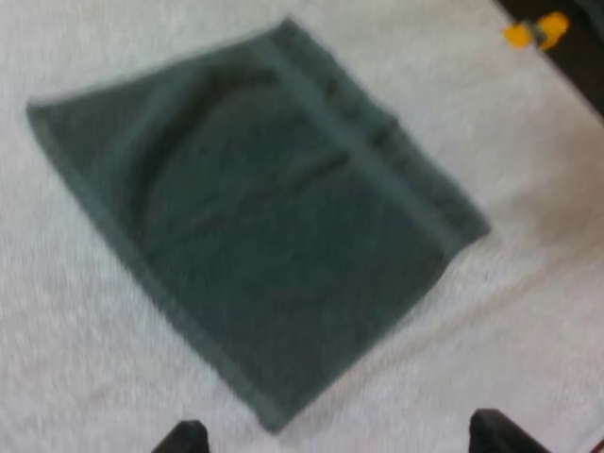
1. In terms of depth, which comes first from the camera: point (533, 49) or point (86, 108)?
That's point (86, 108).
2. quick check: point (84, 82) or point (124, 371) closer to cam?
Point (124, 371) is in front.
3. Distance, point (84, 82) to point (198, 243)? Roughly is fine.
It comes to 16 cm.
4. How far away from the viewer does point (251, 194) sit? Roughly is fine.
It's 45 cm away.
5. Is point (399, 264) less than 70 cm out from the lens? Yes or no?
yes
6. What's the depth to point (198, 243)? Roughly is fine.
Point (198, 243) sits about 42 cm away.
